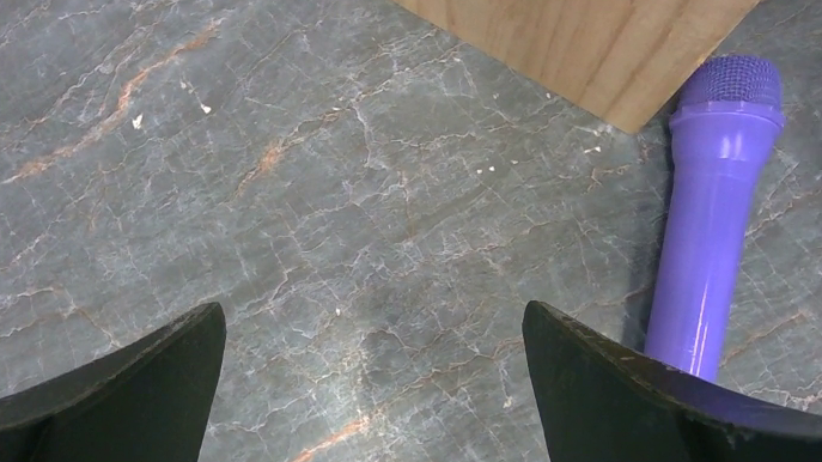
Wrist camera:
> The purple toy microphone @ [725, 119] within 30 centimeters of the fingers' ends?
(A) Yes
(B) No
(A)
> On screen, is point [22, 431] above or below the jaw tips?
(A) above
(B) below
(B)
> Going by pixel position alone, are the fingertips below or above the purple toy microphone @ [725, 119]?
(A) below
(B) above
(A)
